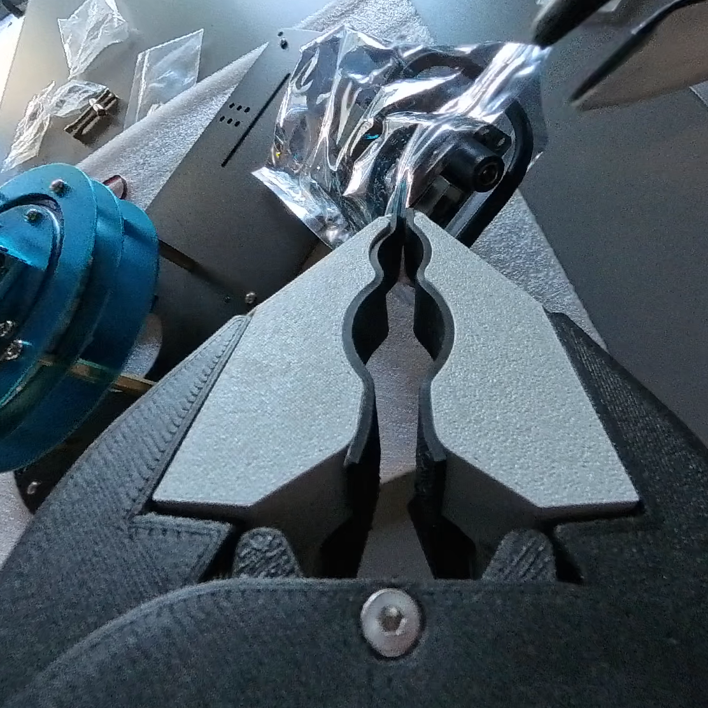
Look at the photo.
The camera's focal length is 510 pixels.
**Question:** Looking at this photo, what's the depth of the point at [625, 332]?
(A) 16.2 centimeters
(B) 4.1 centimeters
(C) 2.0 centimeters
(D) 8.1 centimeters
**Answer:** A

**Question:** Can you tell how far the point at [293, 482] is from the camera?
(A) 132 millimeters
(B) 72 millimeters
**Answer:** B

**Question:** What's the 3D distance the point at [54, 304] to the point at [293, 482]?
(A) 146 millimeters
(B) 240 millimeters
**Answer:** A

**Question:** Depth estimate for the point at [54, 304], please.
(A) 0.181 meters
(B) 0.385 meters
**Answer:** A

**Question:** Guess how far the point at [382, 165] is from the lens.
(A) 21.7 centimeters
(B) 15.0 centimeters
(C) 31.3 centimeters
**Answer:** B

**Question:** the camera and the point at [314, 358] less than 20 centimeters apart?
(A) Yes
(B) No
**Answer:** A

